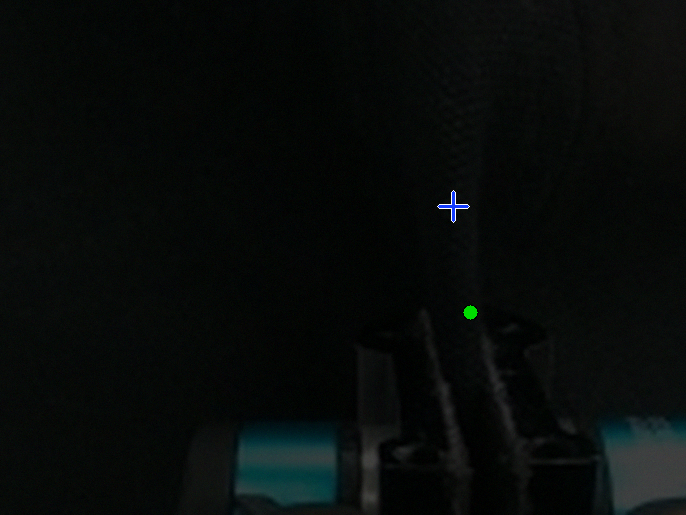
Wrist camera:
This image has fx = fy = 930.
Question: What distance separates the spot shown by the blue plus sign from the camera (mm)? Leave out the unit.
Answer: 106

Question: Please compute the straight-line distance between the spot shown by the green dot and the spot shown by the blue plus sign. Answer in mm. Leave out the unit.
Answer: 12

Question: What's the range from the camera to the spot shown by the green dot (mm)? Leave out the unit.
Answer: 103

